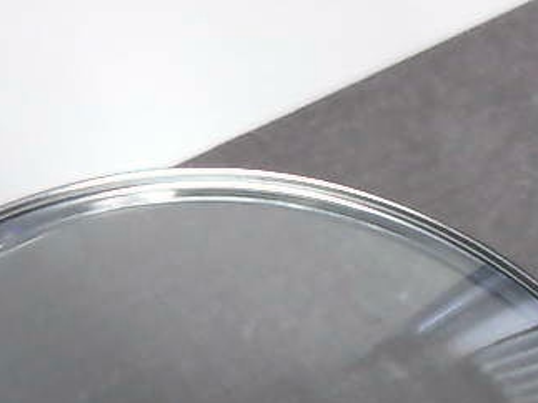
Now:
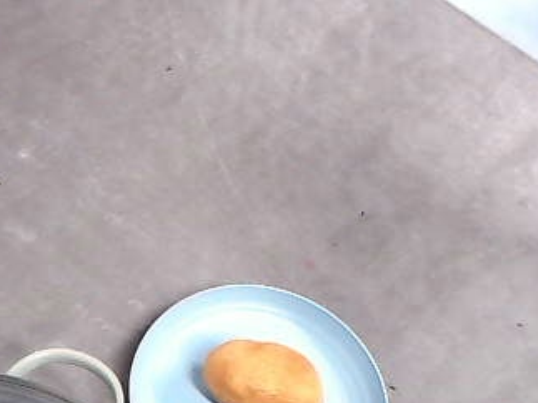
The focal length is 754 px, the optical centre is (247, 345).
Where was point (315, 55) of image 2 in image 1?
out of view
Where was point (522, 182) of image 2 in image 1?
out of view
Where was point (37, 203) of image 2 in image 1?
[412, 342]
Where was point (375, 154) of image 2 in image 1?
out of view
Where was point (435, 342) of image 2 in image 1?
out of view
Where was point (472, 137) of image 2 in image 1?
out of view
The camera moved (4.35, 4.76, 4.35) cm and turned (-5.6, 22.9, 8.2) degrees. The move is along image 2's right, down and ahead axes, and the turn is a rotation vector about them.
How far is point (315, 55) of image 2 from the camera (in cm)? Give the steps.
Match in image 1: out of view, so can't triangulate
Depth by eye ≈ 81.5 cm
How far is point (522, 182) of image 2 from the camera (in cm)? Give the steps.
Match in image 1: out of view, so can't triangulate
Depth by eye ≈ 77.8 cm
